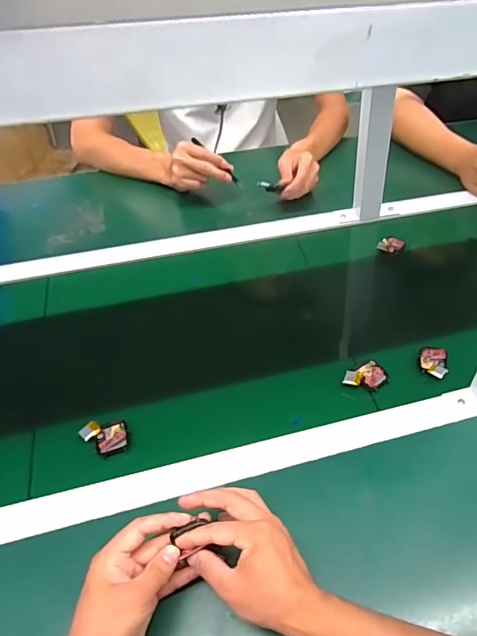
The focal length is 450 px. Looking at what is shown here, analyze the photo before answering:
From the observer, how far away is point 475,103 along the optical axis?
3.312 feet

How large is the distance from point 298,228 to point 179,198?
0.244 metres

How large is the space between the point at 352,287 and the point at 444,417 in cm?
46.2

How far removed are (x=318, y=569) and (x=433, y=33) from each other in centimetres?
44.1

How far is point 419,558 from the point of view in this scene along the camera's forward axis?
0.395m

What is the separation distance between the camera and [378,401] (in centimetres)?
54.0

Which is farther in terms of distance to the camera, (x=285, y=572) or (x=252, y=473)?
(x=252, y=473)

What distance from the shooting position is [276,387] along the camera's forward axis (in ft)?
1.804

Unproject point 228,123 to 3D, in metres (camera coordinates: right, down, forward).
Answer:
(-0.003, -0.415, 1.109)

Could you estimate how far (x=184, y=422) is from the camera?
21.70 inches

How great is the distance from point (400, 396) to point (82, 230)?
0.604 meters

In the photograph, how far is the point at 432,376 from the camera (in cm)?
54.8

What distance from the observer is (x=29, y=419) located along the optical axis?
124.1cm

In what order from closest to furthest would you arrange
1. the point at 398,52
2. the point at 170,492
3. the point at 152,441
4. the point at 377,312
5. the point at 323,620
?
the point at 398,52 → the point at 323,620 → the point at 170,492 → the point at 152,441 → the point at 377,312

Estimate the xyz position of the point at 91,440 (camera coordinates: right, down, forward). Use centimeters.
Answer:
(-16.2, 14.9, 54.0)

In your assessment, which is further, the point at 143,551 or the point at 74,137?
the point at 74,137

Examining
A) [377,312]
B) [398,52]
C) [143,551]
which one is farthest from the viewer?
[377,312]

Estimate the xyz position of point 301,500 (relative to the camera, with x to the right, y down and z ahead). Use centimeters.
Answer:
(7.1, 20.3, 45.9)

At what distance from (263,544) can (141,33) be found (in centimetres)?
34.4

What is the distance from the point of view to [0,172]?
2.324 metres

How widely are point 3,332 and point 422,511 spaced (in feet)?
3.647

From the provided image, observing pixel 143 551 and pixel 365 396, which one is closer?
pixel 143 551

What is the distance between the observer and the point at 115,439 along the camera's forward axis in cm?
53.6
